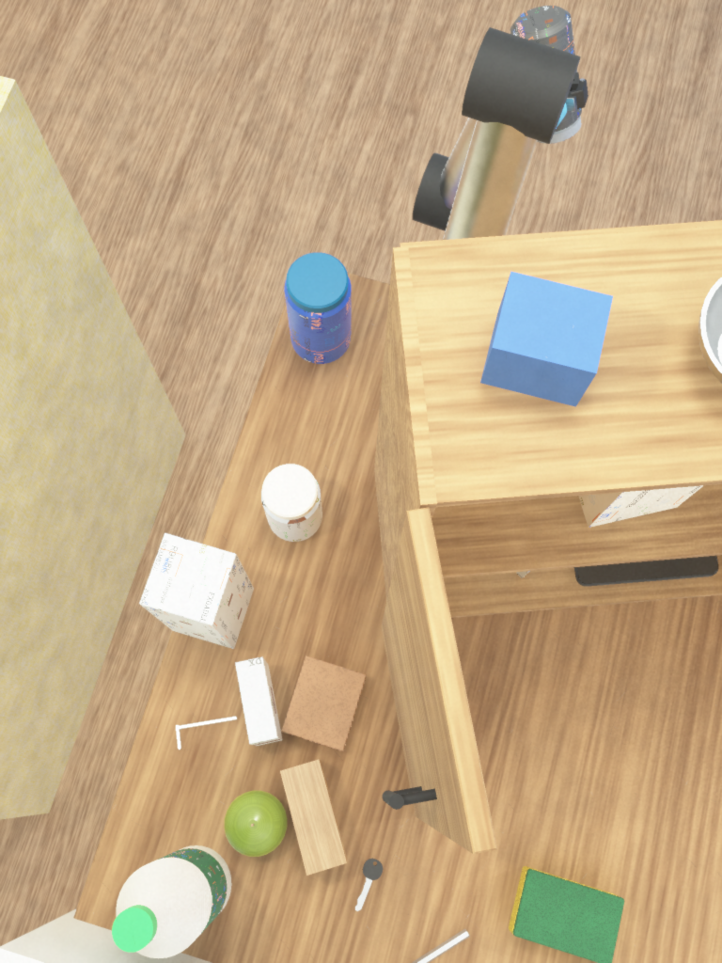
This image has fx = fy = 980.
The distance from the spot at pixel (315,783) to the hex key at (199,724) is 15.1 centimeters.
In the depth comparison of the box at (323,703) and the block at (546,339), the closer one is the block.
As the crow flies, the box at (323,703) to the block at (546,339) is 57.4 centimeters.
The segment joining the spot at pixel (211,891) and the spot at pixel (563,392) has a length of 55.6 centimeters.
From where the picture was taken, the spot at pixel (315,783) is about 97.7 centimeters away.
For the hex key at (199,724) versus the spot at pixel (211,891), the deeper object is the hex key at (199,724).
